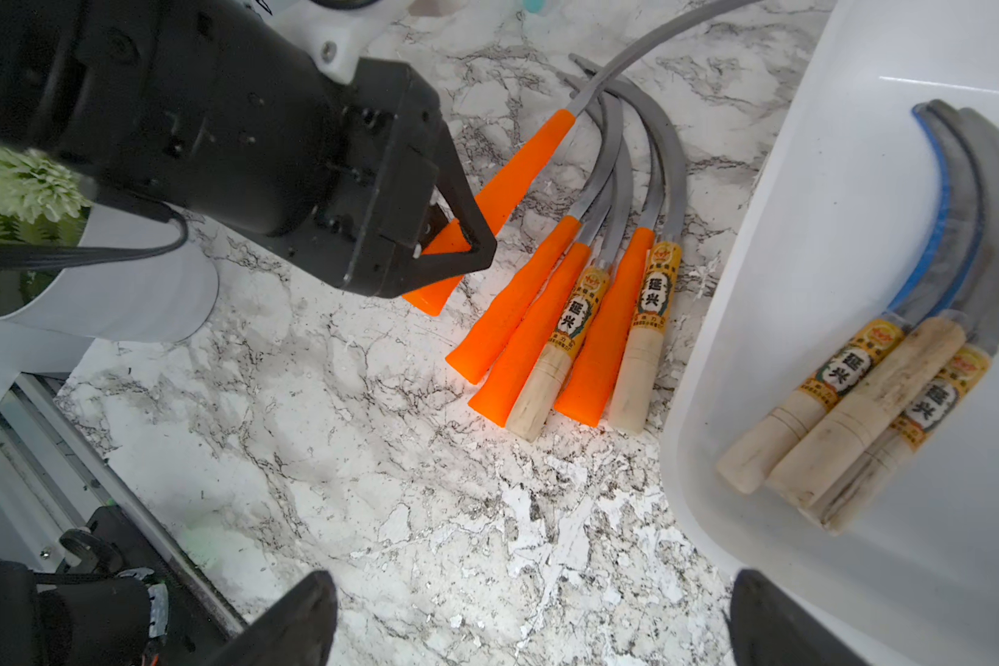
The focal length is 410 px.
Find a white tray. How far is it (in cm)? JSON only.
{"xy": [959, 585], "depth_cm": 22.0}
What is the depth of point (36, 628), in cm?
24.6
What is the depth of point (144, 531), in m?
0.352
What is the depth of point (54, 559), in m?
0.363
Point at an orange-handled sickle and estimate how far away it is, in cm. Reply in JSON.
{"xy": [501, 196], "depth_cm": 21.1}
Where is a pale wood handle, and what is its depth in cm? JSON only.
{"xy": [837, 440], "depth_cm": 22.1}
